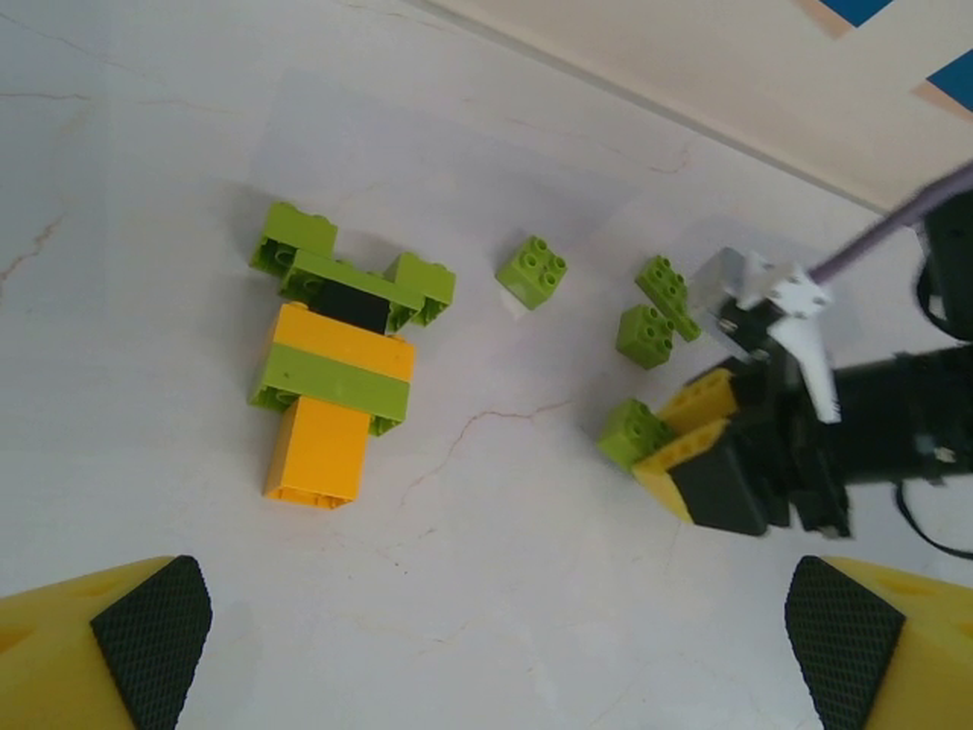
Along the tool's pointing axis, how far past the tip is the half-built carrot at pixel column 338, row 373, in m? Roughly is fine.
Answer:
~0.16 meters.
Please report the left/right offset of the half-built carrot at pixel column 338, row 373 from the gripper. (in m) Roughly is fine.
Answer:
0.07 meters to the left.
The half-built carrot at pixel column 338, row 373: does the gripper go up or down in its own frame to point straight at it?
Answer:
Down.
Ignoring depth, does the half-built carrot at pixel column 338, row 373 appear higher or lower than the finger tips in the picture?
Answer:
Higher.
